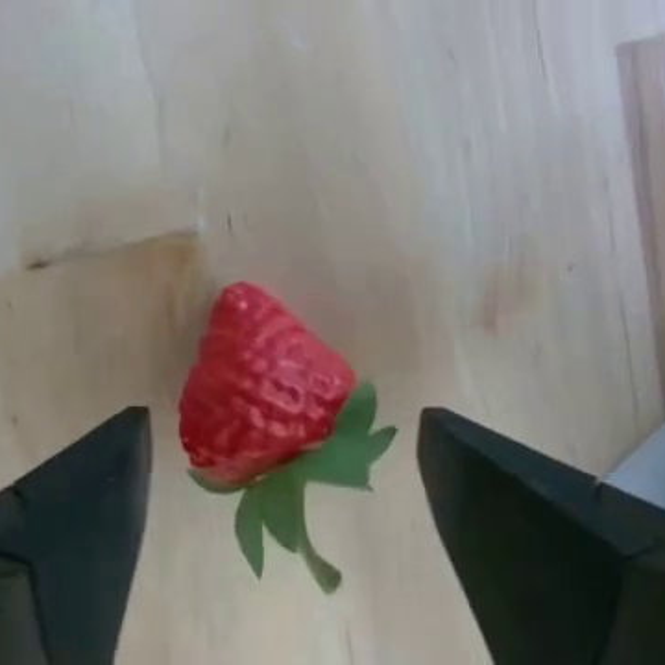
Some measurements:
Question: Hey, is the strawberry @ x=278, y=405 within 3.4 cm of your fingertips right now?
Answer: Yes.

